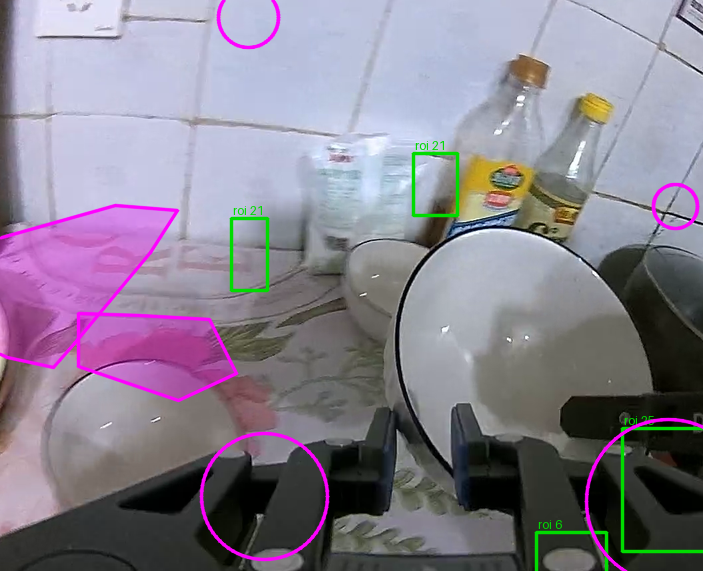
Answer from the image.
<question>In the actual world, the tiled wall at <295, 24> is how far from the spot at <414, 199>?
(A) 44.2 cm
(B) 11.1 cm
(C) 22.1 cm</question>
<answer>(C) 22.1 cm</answer>
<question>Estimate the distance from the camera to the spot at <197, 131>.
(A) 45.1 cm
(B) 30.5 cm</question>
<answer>(A) 45.1 cm</answer>
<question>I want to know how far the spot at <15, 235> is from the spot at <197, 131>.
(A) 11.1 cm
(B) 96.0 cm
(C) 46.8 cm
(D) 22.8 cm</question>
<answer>(D) 22.8 cm</answer>
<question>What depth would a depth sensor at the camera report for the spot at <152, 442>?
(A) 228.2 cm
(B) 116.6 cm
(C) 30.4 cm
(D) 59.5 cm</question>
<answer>(C) 30.4 cm</answer>
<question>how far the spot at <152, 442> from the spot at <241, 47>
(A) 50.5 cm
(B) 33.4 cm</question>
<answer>(B) 33.4 cm</answer>
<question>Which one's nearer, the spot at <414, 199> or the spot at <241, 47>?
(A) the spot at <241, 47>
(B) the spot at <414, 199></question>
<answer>(A) the spot at <241, 47></answer>
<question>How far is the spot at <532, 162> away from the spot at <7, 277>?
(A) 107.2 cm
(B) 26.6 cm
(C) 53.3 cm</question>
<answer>(C) 53.3 cm</answer>
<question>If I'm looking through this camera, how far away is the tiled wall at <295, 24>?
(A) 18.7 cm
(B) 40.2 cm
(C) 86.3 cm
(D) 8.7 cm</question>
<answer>(B) 40.2 cm</answer>
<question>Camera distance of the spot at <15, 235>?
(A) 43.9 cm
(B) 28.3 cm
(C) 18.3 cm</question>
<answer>(A) 43.9 cm</answer>
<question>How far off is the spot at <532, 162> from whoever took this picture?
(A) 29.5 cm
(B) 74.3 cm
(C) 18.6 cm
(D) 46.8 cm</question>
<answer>(D) 46.8 cm</answer>
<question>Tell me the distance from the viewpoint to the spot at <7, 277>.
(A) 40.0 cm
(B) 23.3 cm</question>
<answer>(A) 40.0 cm</answer>
